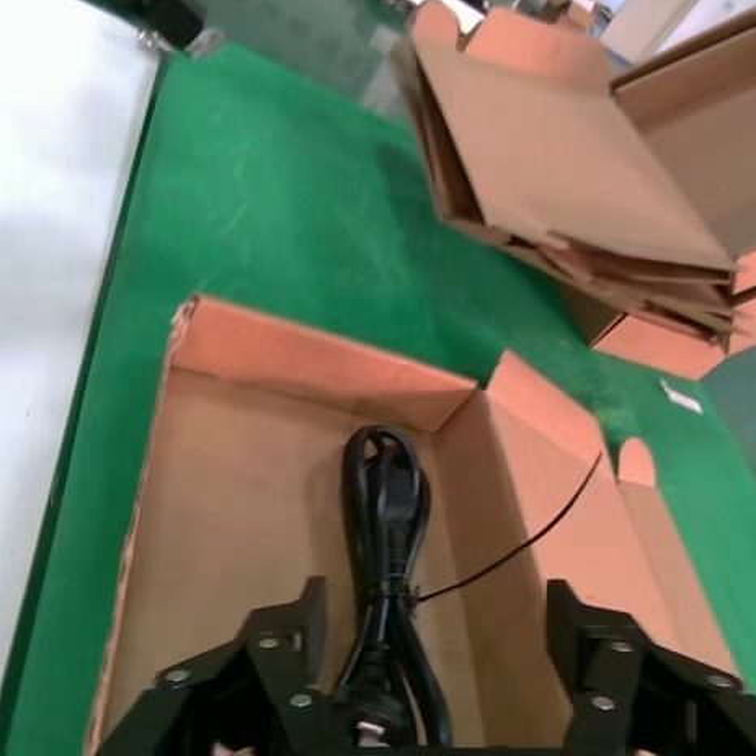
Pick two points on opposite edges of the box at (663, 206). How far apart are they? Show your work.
Actual span: about 31.5 cm
Edges: (662, 343), (666, 52)
Span in the image = sqrt((666 - 662)^2 + (343 - 52)^2) = 291 px
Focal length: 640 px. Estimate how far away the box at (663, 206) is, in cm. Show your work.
Distance from the camera = focal length * actual span / span in the image = 640 * 31.5 / 291 = 69.3 cm
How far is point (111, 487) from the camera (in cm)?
29.8
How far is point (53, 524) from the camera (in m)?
0.281
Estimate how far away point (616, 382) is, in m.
0.629
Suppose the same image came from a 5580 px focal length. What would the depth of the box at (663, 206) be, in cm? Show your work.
Distance from the camera = focal length * actual span / span in the image = 5580 * 31.5 / 291 = 604.0 cm
